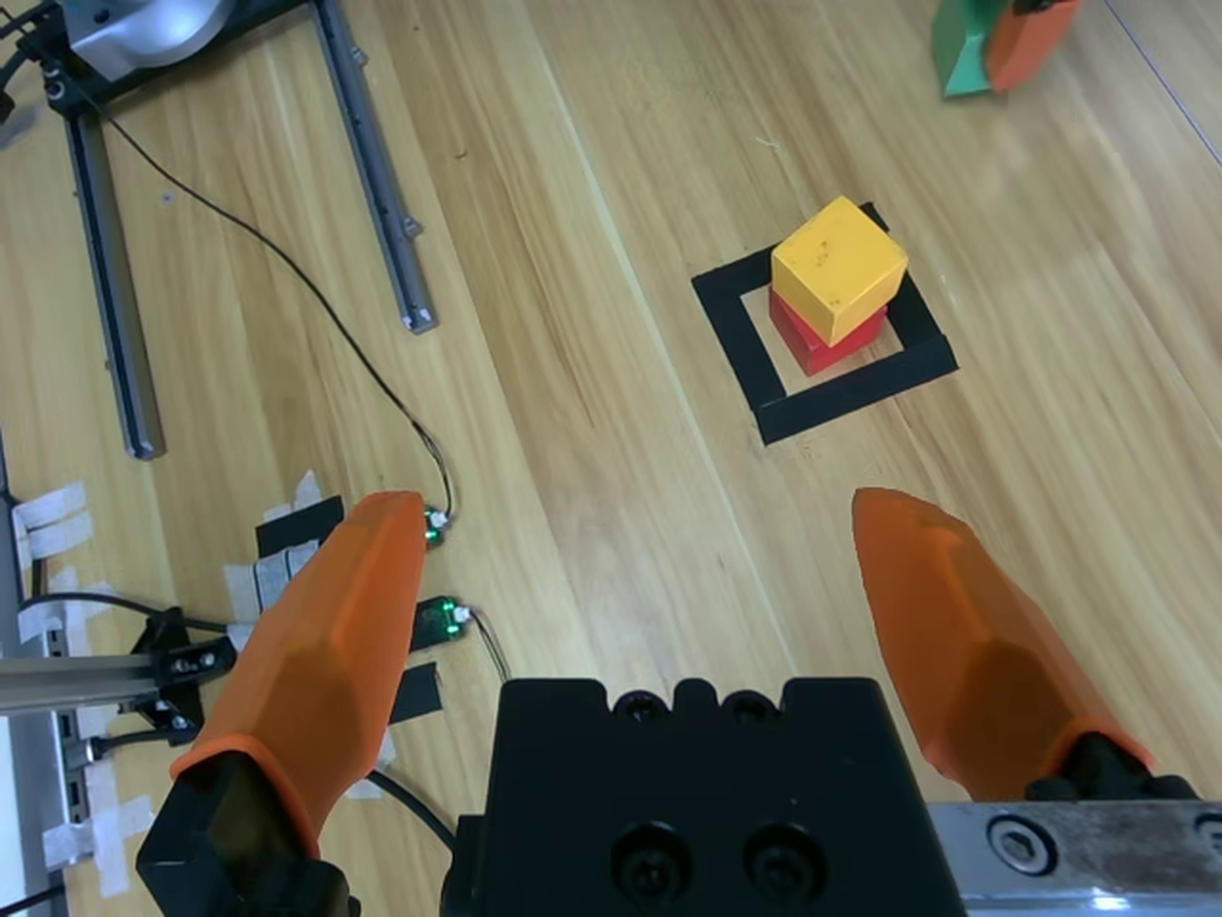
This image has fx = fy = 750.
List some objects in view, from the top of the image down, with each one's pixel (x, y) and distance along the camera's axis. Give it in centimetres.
1. green block: [963, 29], 35.0 cm
2. yellow cube: [841, 268], 30.7 cm
3. red cube: [812, 354], 35.4 cm

